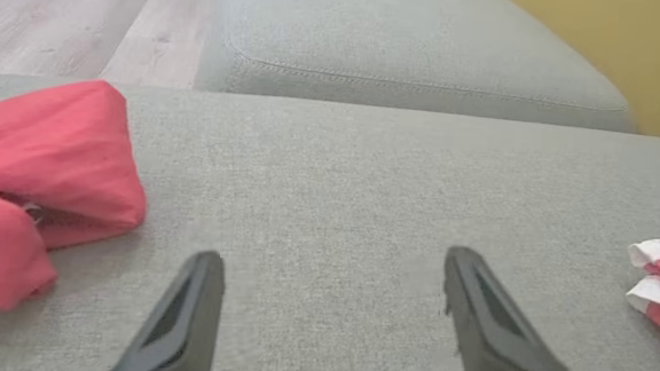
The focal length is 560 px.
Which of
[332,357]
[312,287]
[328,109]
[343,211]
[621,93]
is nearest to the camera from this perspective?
[332,357]

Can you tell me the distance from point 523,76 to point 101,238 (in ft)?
1.955

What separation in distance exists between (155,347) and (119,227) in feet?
0.648

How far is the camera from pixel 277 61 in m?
0.648

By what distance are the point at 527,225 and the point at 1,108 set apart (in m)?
0.285

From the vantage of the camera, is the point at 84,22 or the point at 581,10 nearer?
the point at 581,10

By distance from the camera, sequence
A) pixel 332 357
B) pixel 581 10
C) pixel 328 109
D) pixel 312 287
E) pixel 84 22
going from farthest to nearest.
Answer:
pixel 84 22 > pixel 581 10 > pixel 328 109 > pixel 312 287 > pixel 332 357

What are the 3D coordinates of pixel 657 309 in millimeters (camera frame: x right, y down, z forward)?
(156, 60, 269)

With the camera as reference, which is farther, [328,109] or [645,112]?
[645,112]

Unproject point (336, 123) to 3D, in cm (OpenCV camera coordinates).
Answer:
(0.4, -4.6, 41.7)

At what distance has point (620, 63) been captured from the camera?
806 millimetres

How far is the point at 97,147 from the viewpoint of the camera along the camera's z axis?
253mm

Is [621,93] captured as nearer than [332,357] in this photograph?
No

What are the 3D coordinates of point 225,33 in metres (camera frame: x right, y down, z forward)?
(-0.130, -0.186, 0.690)

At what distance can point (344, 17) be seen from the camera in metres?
0.727

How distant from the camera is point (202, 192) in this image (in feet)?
1.024

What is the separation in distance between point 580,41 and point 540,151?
576 mm

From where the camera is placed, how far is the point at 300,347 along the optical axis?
234mm

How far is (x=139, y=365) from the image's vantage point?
0.258ft

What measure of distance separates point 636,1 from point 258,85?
1.832 ft

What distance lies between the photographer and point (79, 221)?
0.844ft

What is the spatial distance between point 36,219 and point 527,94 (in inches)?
23.71

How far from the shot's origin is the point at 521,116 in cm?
70.5
